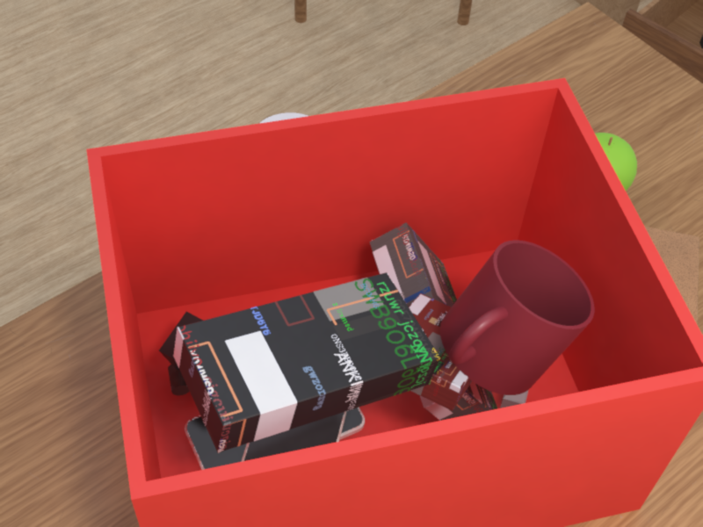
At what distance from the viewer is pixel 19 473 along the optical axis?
87.3 cm

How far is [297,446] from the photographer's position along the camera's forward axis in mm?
878

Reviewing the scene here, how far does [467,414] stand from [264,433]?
219 millimetres

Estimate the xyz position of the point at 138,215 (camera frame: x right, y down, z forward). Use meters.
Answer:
(-0.179, -0.040, 0.863)

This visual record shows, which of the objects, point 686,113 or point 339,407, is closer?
point 339,407

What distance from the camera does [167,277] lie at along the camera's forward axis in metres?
0.939

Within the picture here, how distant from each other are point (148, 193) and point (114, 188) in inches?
1.14

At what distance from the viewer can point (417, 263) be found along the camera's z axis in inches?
35.60

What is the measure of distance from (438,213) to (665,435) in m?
0.308

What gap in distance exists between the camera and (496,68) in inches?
47.29

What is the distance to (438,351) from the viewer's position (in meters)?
0.805

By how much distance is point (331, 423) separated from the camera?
35.16 inches

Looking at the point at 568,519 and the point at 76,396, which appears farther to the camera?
the point at 76,396

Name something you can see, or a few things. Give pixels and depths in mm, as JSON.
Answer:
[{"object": "cap", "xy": [177, 381], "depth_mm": 911}, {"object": "box", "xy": [302, 359], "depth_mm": 725}]

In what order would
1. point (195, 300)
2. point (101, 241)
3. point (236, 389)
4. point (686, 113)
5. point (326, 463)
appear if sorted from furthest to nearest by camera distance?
point (686, 113) → point (195, 300) → point (101, 241) → point (236, 389) → point (326, 463)

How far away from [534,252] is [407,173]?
6.07 inches

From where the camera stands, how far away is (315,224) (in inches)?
36.63

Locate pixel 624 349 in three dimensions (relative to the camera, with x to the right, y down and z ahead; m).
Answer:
(0.219, 0.069, 0.825)
